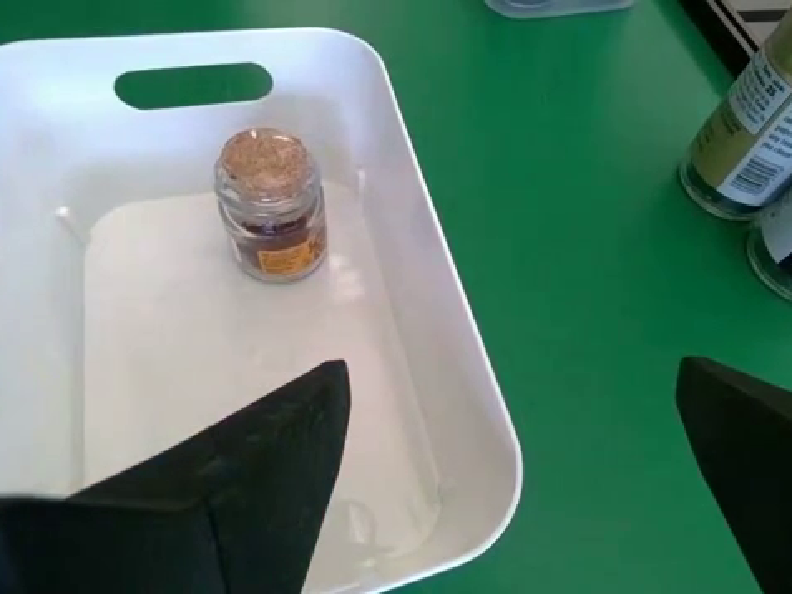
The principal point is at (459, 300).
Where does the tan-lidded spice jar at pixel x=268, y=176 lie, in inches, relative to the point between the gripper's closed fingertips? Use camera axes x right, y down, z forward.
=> (-3.1, -2.4, 3.4)
